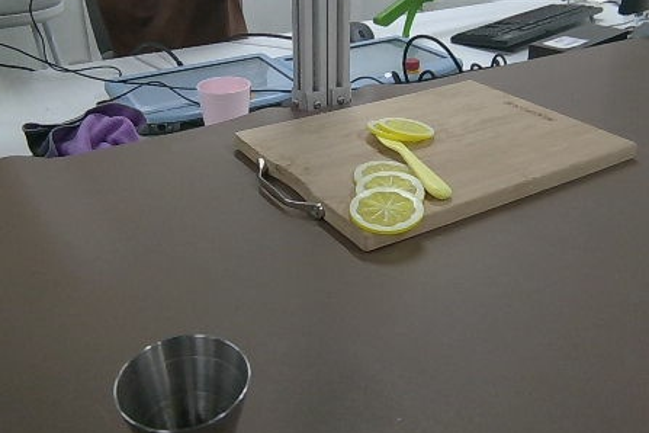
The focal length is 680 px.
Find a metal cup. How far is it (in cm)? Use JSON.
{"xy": [177, 393], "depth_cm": 25.4}
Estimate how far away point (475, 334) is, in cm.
43.4
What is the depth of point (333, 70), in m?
0.781
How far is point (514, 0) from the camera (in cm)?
181.2
